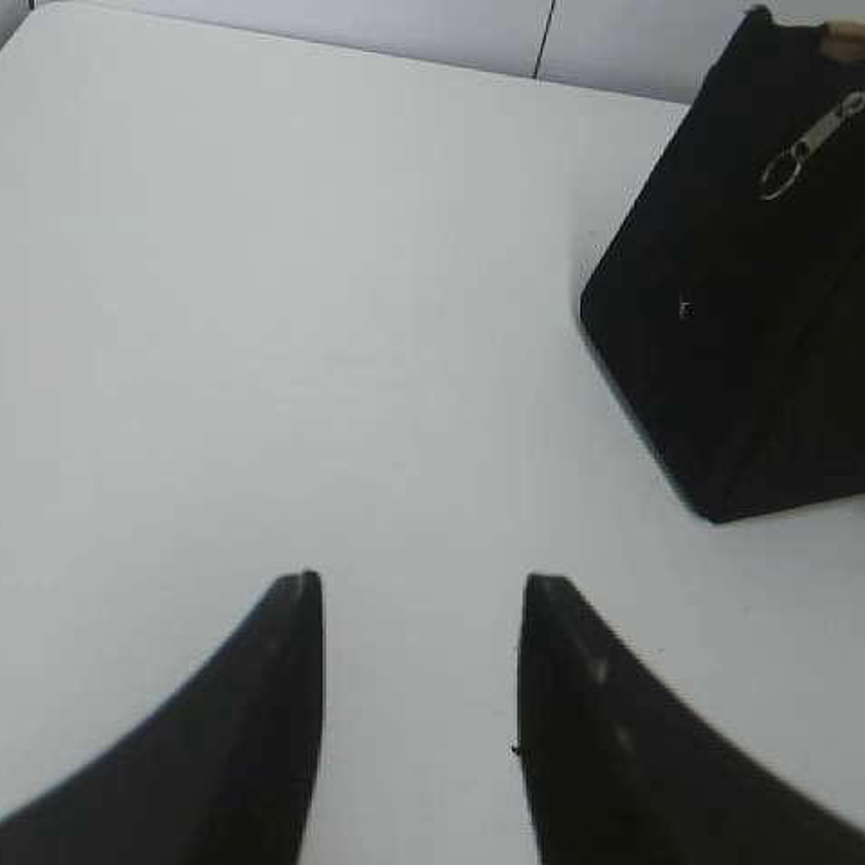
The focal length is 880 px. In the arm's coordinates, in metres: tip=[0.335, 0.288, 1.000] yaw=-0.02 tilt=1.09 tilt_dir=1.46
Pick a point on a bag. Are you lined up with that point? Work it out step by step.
Bag: pixel (808, 211)
Going straight down, the gripper lands: below the image
Gap right in the image ≈ 0.149 m
Gap up in the image ≈ 0.209 m
Image right, in the arm's axes = (cos(yaw), sin(yaw)) = (cos(-0.02), sin(-0.02)) = (1.000, -0.020)
Image up, in the arm's axes = (-sin(yaw), cos(yaw)) = (0.020, 1.000)
Move = gap right × image right + gap up × image up = 0.149 × (1.000, -0.020) + 0.209 × (0.020, 1.000) = (0.153, 0.206) m
New position = tip + move = (0.335, 0.288) + (0.153, 0.206) = (0.488, 0.494) m
Distance to move = √(0.153² + 0.206²) = 0.257 m
Lined up (within 0.02 m)? 0.257 ≥ 0.02, so no
